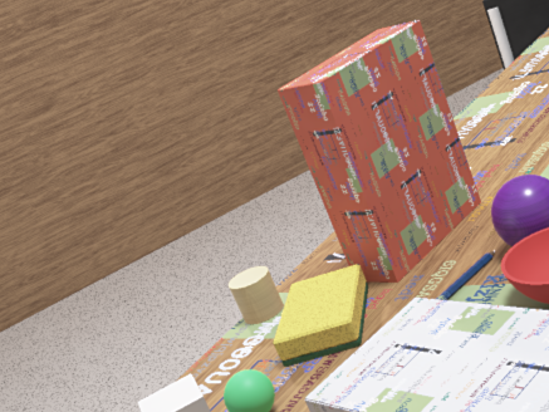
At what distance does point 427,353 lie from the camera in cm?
59.3

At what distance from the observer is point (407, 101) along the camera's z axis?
2.662 ft

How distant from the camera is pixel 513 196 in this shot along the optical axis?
715 millimetres

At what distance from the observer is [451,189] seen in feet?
2.798

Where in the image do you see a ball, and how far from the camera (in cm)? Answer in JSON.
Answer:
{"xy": [528, 207], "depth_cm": 70.6}

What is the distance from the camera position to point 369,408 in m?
0.560
